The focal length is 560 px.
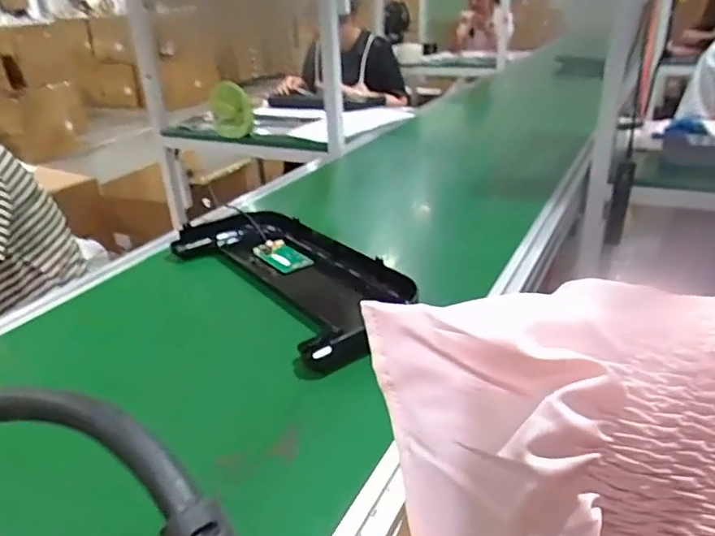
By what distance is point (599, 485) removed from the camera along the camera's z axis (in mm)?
172

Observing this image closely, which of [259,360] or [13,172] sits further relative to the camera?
[13,172]

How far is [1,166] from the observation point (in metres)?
0.957

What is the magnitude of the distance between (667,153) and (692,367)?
141.6 centimetres

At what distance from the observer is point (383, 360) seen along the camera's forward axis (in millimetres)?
223

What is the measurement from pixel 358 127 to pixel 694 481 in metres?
2.051

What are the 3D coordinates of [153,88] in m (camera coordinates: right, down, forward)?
(-0.749, -0.660, 2.046)

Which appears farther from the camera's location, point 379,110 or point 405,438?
point 379,110

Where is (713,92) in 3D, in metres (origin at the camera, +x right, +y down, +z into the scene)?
(1.064, -0.525, 1.666)

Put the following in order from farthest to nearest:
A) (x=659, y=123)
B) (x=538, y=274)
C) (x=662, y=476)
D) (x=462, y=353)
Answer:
(x=659, y=123) > (x=538, y=274) > (x=462, y=353) > (x=662, y=476)

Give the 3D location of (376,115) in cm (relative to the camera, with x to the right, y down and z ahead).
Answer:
(7.5, -59.6, 218.2)

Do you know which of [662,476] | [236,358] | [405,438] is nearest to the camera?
[662,476]

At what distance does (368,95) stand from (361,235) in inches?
27.02

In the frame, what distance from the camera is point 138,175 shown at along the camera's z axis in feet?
8.177

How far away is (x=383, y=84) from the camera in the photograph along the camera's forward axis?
245.7 centimetres

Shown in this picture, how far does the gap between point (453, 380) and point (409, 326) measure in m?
0.026

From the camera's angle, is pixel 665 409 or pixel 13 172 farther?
pixel 13 172

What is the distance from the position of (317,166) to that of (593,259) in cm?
79.3

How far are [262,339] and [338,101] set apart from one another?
1421mm

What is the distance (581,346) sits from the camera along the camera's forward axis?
0.183 metres

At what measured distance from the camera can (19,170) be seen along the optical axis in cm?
98.8

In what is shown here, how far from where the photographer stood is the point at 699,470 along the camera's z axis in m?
0.168

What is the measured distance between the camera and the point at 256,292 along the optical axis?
0.857 meters
